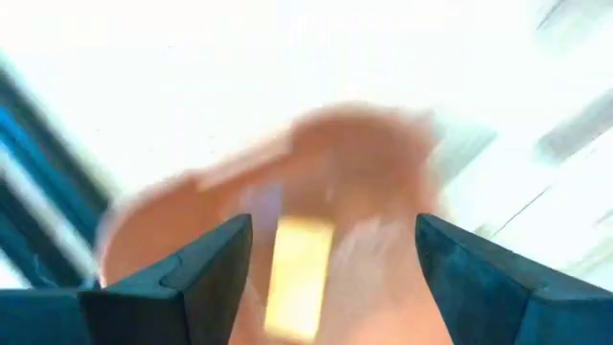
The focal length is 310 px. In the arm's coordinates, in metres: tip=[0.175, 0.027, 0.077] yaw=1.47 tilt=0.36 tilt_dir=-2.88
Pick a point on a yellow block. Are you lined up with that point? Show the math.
Yellow block: at (299, 278)
Going straight down, the gripper lands at: (343, 204)
Gap right in the image ≈ -0.022 m
Gap up in the image ≈ -0.037 m
Image right, in the arm's axes = (cos(yaw), sin(yaw)) = (cos(1.47), sin(1.47)) = (0.101, 0.995)
Image up, in the arm's axes = (-sin(yaw), cos(yaw)) = (-0.995, 0.101)
Move = gap right × image right + gap up × image up = -0.022 × (0.101, 0.995) + (-0.037) × (-0.995, 0.101) = (0.035, -0.026) m
New position = tip + move = (0.175, 0.027) + (0.035, -0.026) = (0.210, 0.001) m
Length of the move = √(0.035² + (-0.026)²) = 0.044 m
Lined up (within 0.02 m)? 0.044 ≥ 0.02, so no
